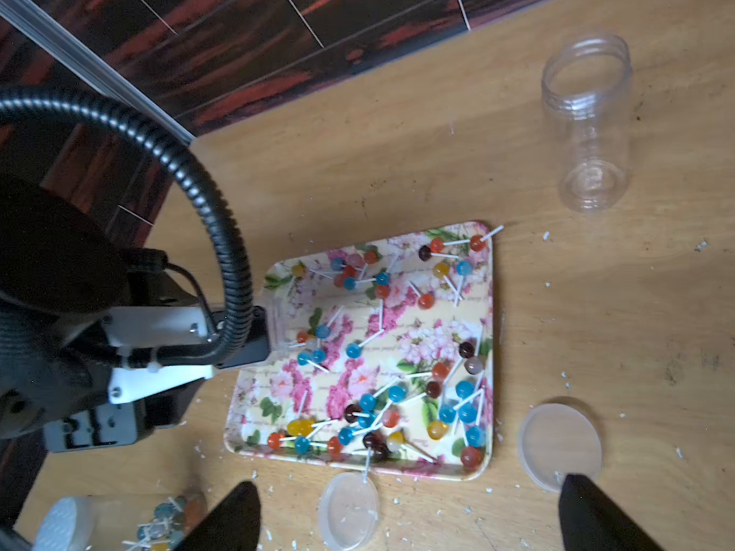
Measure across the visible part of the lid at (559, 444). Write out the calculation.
Actual span: about 5.6 cm
Endpoints: (520, 459), (597, 430)
Apparent span = sqrt((597 - 520)^2 + (459 - 430)^2) = 82 px
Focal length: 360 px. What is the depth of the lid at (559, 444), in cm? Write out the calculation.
Depth = focal length * actual span / apparent span = 360 * 5.6 / 82 = 24.6 cm
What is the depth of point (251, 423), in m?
0.397
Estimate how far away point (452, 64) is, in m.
0.480
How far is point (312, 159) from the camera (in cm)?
54.8
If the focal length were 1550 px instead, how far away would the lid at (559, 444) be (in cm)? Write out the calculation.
Depth = focal length * actual span / apparent span = 1550 * 5.6 / 82 = 105.9 cm
